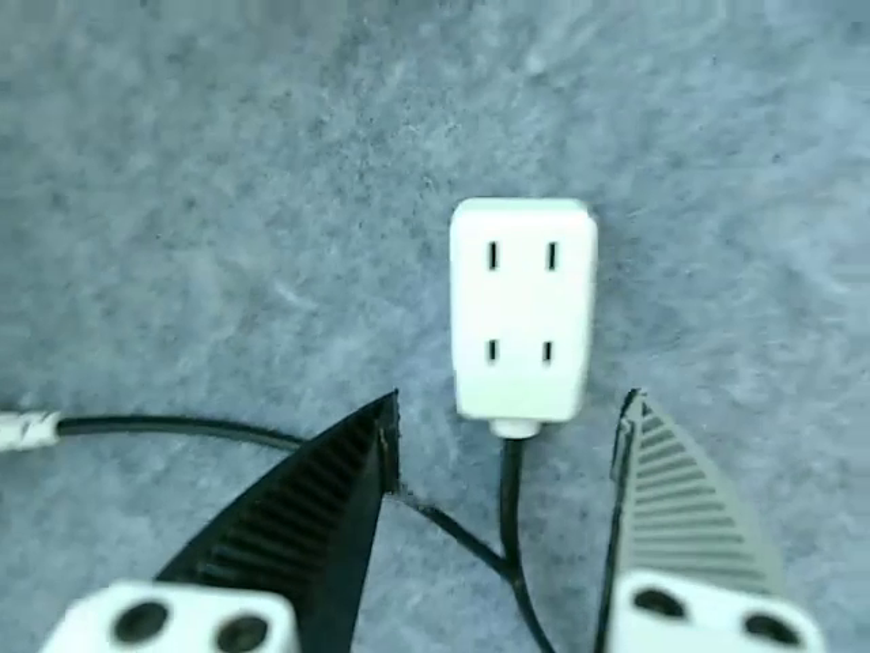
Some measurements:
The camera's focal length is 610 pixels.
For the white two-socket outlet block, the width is 1.2 in.
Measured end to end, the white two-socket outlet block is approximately 2.0 in.
